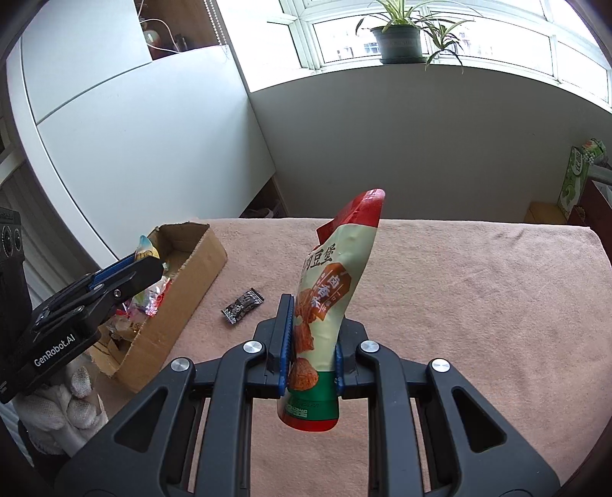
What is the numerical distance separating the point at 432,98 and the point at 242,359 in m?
0.706

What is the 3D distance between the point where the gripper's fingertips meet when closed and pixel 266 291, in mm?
164

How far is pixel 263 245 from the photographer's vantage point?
1.131 feet

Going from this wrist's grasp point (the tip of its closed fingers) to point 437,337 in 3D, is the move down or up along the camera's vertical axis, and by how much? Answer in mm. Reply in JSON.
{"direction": "down", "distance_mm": 54}

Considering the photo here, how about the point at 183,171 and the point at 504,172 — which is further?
the point at 504,172

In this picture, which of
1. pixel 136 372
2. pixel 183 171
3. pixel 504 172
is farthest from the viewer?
pixel 504 172

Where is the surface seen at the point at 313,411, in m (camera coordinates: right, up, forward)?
(0.002, -0.063, 0.070)

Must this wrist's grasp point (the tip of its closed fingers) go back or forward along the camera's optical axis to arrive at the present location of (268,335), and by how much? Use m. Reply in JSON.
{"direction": "back", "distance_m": 0.042}

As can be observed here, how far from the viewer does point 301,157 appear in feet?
2.554

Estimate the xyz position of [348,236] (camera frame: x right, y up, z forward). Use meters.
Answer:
(0.015, 0.002, 0.087)

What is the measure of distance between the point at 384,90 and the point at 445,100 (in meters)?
0.177

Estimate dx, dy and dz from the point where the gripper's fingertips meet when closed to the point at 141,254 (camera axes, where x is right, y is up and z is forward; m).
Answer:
(-0.120, 0.027, 0.009)

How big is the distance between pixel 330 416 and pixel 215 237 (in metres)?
0.295

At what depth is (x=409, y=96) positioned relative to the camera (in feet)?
1.690

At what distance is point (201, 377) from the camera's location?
65mm

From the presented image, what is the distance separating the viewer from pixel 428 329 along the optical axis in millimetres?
193

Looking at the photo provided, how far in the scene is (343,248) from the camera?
0.086 m

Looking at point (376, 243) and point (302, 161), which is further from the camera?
point (302, 161)

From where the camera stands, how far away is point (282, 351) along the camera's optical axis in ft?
0.254

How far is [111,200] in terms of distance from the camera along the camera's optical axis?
1.083 ft

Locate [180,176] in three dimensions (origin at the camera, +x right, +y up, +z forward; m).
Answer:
(-0.300, 0.154, 0.486)

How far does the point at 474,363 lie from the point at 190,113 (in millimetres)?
699

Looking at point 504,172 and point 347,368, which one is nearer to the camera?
point 347,368

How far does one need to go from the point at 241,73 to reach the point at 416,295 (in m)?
0.790

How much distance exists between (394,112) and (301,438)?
2.373 ft

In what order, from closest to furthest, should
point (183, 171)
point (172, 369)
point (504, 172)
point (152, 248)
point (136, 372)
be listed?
point (172, 369)
point (152, 248)
point (136, 372)
point (183, 171)
point (504, 172)

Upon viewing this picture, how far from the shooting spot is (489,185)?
1.927 ft
